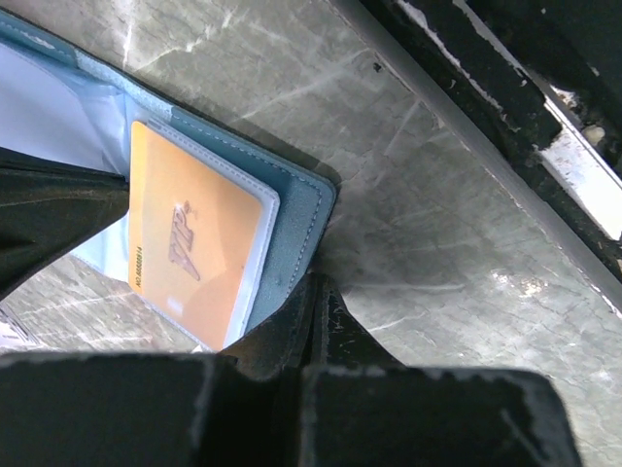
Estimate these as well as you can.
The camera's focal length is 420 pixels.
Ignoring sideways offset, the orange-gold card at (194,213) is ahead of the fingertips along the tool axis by 1.9 cm.
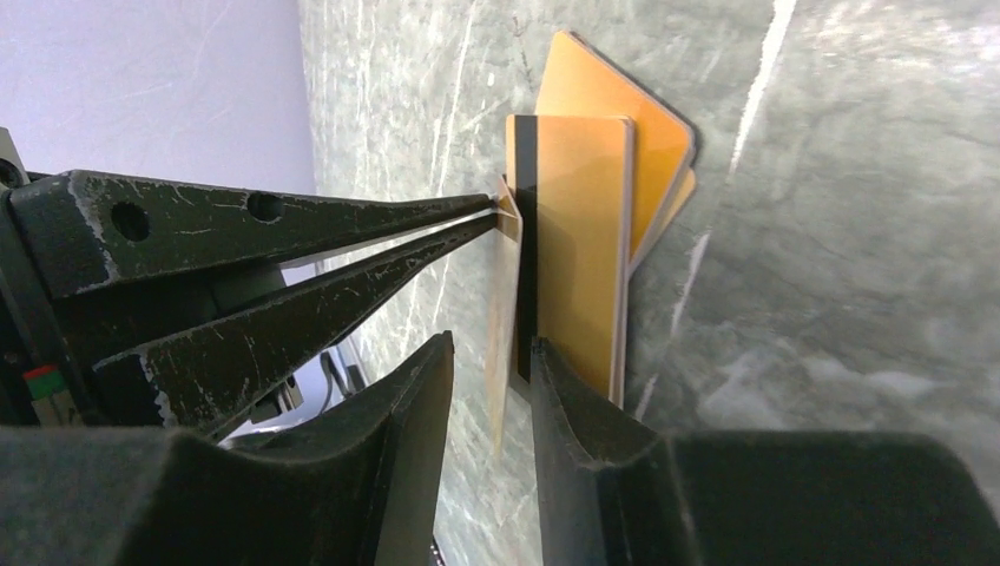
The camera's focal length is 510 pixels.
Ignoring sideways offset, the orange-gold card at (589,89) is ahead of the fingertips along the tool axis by 3.3 cm.
